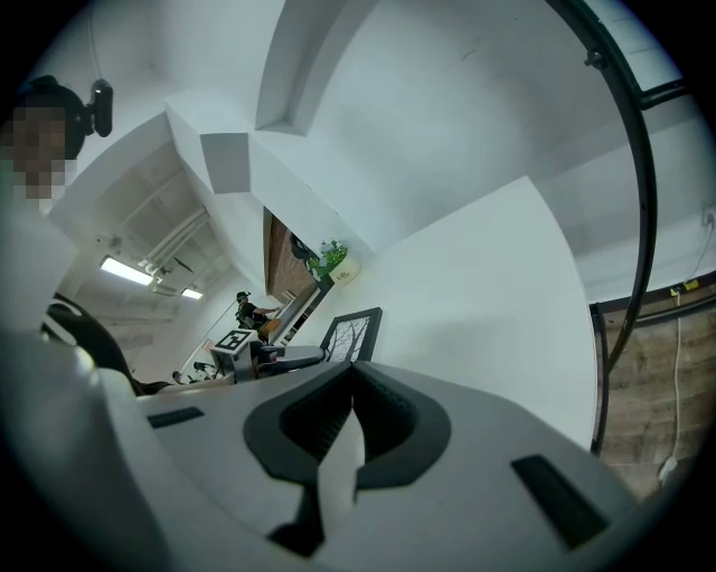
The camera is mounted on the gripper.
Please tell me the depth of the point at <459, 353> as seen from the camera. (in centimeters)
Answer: 13.8 centimeters
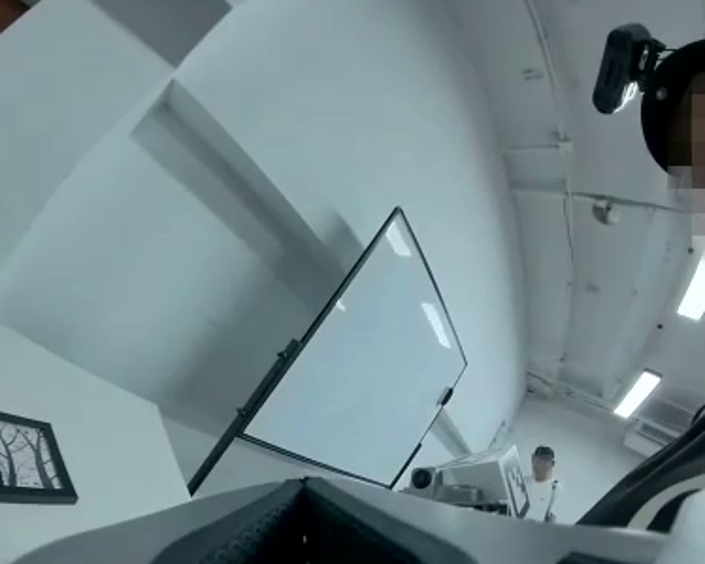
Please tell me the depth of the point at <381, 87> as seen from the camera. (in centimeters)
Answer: 106.2 centimeters
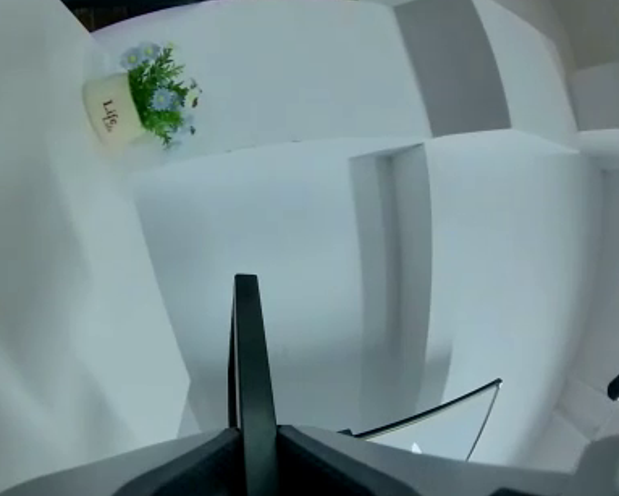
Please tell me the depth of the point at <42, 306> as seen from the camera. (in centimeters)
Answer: 13.7 centimeters
